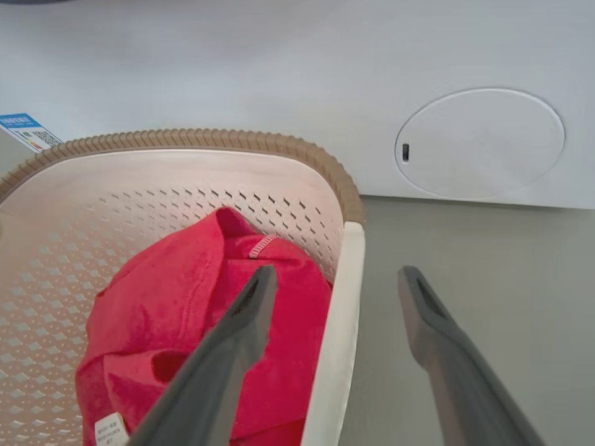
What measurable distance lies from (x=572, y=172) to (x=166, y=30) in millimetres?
316

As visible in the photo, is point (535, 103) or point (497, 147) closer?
point (535, 103)

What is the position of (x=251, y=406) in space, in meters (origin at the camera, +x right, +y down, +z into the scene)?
(-0.031, 0.121, 0.196)

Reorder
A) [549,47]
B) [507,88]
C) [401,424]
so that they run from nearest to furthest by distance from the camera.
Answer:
[549,47] → [507,88] → [401,424]

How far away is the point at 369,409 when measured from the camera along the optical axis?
0.763ft

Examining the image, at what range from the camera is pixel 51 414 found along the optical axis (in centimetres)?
22.7

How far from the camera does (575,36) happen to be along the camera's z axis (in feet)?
0.47

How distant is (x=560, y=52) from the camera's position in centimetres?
15.3

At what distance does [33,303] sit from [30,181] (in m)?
0.09

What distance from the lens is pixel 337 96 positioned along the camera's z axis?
22.5 centimetres

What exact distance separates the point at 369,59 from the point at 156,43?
0.489 ft

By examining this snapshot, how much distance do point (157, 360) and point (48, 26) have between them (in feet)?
0.83

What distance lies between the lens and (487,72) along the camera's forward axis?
17.6 centimetres

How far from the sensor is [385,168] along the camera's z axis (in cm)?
27.9

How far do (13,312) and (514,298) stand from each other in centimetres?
38.9

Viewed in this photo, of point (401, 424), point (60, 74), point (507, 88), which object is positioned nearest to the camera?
point (507, 88)

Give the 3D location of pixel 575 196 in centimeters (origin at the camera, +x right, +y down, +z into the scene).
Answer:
(24.1, -2.5, 23.8)

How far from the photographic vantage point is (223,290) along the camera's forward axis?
226 mm

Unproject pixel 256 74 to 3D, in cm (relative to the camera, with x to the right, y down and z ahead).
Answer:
(-2.8, -10.5, 22.8)

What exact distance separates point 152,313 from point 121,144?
0.12 m

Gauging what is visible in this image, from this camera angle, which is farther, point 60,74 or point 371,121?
point 60,74

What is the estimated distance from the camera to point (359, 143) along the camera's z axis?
0.26 m

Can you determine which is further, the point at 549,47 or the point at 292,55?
the point at 292,55
